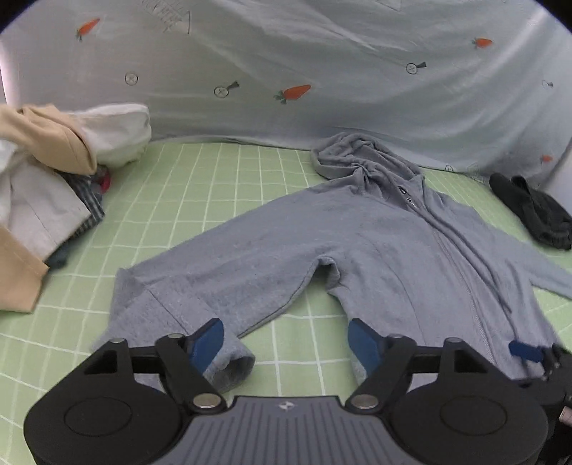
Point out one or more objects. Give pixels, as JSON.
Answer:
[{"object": "dark garment", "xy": [533, 211]}]

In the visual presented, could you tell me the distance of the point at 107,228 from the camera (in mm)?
291

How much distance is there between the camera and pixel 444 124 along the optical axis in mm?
494

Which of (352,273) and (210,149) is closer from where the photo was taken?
(352,273)

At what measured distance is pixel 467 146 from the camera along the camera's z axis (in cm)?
52.5

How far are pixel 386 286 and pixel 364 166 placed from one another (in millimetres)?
227

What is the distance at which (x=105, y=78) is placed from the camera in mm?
346

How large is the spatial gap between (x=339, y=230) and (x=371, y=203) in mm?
93

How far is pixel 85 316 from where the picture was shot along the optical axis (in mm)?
206

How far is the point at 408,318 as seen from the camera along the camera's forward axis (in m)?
0.249

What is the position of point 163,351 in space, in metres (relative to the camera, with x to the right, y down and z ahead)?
(-0.042, 0.032, 0.083)

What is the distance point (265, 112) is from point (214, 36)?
0.189m

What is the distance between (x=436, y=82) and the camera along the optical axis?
1.368 feet

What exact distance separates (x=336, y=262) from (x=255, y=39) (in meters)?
0.408

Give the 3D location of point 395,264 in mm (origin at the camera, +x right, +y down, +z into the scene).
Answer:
(133, 7, 298)

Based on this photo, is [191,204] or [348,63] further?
[348,63]

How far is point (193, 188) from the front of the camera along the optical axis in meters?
0.371

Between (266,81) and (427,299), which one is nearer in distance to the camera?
(427,299)
